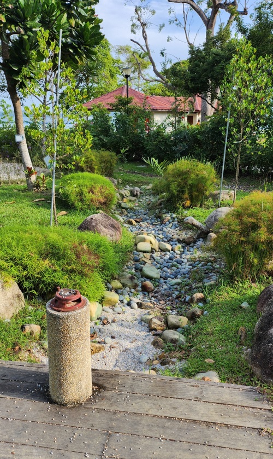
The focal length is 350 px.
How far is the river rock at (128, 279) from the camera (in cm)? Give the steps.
Endpoints: (118, 277), (138, 285)
True size ≈ 28.8 cm
Size in pixels = sqrt((138 - 118)^2 + (285 - 277)^2) = 22 px
Depth = focal length * true size / size in pixels = 350 * 28.8 / 22 = 458.2 cm
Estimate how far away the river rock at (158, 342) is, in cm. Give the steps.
Endpoints: (153, 339), (164, 348)
True size ≈ 13.4 cm
Size in pixels = sqrt((164 - 153)^2 + (348 - 339)^2) = 14 px
Depth = focal length * true size / size in pixels = 350 * 13.4 / 14 = 335.0 cm
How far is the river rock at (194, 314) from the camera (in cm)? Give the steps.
Endpoints: (188, 319), (199, 309)
True size ≈ 16.8 cm
Size in pixels = sqrt((199 - 188)^2 + (319 - 309)^2) = 15 px
Depth = focal length * true size / size in pixels = 350 * 16.8 / 15 = 392.0 cm
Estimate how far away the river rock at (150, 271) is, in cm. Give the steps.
Endpoints: (140, 272), (160, 273)
True size ≈ 27.1 cm
Size in pixels = sqrt((160 - 140)^2 + (273 - 272)^2) = 20 px
Depth = focal length * true size / size in pixels = 350 * 27.1 / 20 = 474.2 cm
